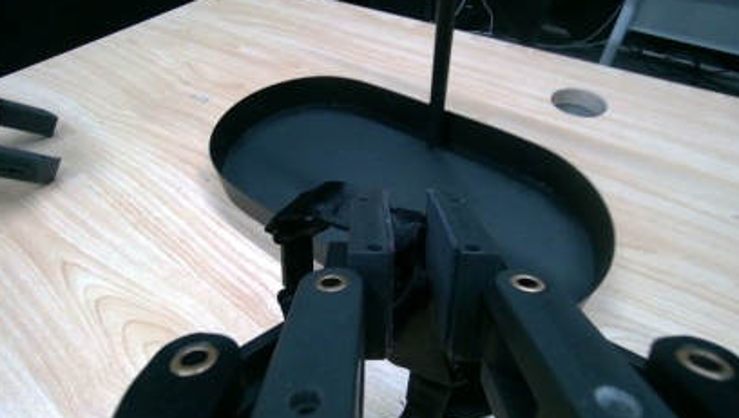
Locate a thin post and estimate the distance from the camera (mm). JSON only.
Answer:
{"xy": [441, 64], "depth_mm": 265}

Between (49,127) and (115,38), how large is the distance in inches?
8.19

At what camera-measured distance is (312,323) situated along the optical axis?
61 mm

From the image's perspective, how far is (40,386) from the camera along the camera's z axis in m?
0.209

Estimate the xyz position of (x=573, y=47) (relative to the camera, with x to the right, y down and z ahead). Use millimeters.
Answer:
(906, -716, 1725)

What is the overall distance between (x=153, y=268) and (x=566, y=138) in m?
0.330

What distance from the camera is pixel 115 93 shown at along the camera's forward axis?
0.412m

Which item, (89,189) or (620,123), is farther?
(620,123)

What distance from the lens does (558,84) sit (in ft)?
1.274

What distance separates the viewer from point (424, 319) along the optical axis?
0.305ft

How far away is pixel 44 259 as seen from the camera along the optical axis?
0.266 m

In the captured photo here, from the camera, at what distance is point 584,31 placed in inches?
68.95

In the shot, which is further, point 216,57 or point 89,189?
point 216,57

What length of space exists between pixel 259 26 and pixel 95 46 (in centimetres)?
20.4

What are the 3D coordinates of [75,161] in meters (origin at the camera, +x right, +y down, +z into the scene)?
(-0.251, -0.040, 0.337)

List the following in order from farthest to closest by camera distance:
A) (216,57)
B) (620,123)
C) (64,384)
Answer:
1. (216,57)
2. (620,123)
3. (64,384)

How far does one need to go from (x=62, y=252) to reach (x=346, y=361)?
299mm

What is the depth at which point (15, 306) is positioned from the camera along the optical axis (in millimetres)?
242
